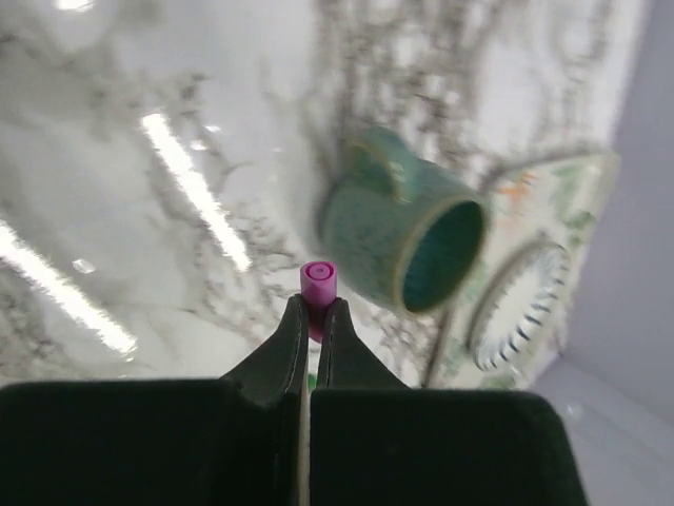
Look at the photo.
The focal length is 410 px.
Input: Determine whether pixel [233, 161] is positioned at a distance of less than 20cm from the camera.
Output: No.
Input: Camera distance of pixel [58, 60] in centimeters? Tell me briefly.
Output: Approximately 17.2cm.
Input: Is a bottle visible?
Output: No.
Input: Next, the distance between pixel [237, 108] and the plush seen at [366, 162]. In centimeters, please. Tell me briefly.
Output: I can't tell, because I don't see any plush.
